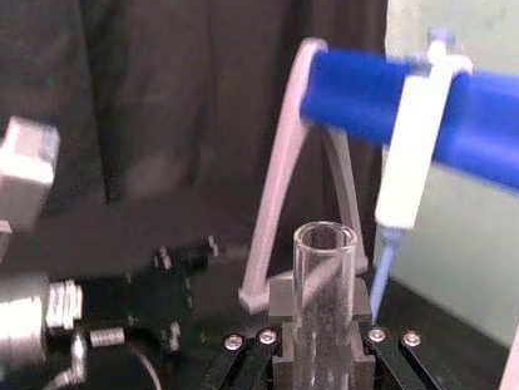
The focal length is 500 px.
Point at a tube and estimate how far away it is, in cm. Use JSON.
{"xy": [324, 274], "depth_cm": 13.5}
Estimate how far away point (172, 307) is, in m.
0.346
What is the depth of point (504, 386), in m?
0.296
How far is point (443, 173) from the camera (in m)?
0.874
